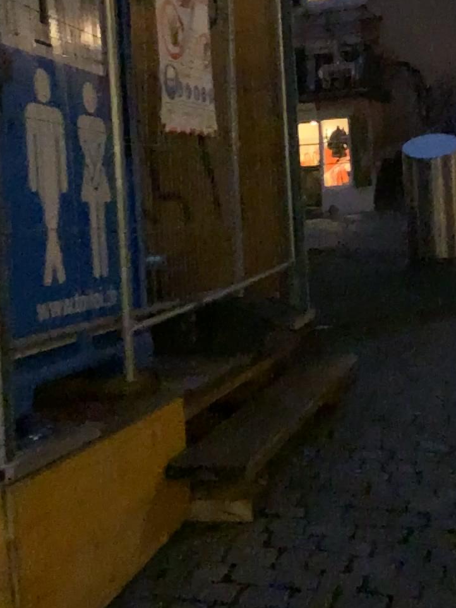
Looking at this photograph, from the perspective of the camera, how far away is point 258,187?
4.97 metres

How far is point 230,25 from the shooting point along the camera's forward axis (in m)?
4.35

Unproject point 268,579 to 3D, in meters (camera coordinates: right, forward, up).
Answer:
(0.12, 3.02, -0.82)

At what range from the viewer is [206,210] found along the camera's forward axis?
4133mm

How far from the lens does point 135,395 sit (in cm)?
344

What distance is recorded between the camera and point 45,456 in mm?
2604

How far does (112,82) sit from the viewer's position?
324 centimetres

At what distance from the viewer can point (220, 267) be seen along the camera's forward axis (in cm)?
430

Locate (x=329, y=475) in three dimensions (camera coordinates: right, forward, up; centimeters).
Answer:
(39, 385, -65)

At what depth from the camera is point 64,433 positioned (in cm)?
284

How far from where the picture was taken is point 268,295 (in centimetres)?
476

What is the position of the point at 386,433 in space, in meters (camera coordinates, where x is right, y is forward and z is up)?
(0.68, 4.31, -0.55)
